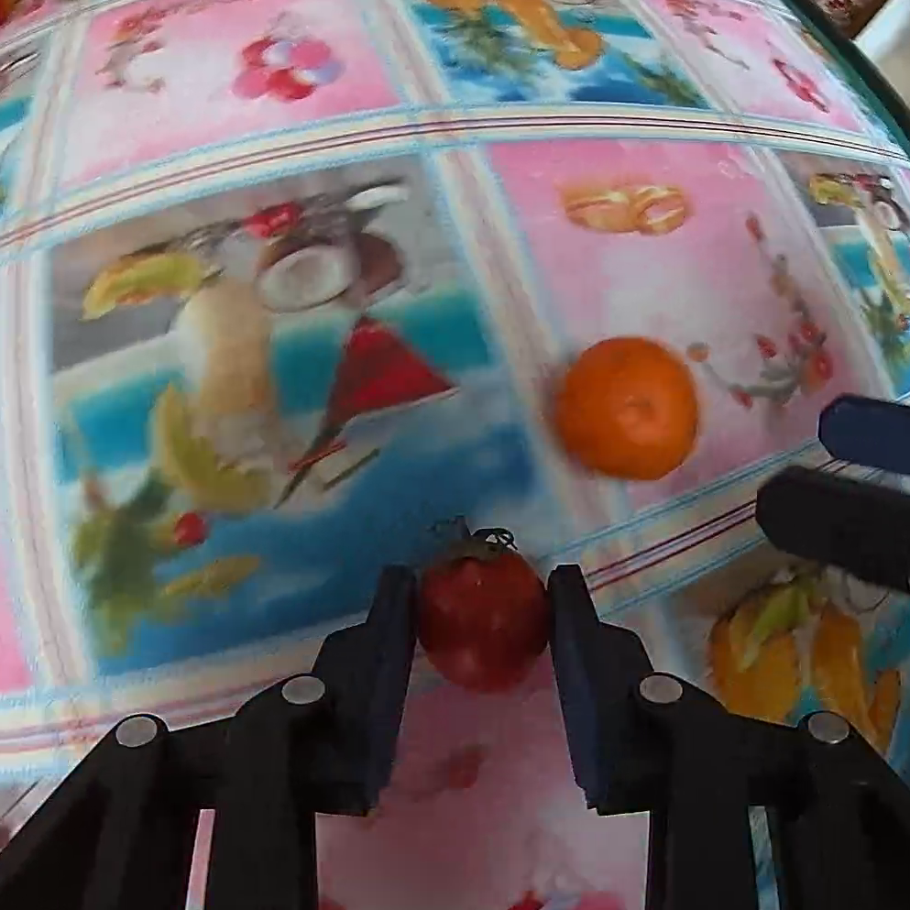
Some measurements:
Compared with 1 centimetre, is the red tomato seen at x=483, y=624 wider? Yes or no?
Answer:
Yes.
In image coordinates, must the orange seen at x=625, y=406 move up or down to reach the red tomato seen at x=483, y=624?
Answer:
Down.
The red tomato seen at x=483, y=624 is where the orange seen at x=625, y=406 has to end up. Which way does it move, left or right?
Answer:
Left.
